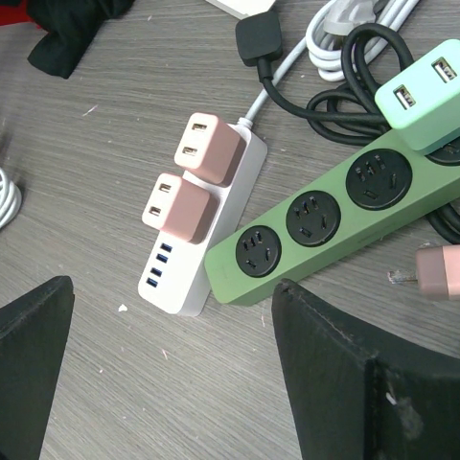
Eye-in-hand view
If I flick the socket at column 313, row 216 sideways toward whichever left-or-right border of the image is closest, does it go right or left?
right

Looking through the back of a transparency of this image, is the socket on the left or right of the white power strip at column 175, row 291?
left

In image pixels, stepping by dx = x of the green power strip at column 260, row 256 minus x of the white power strip at column 175, row 291 moves you which way, left or right?
right

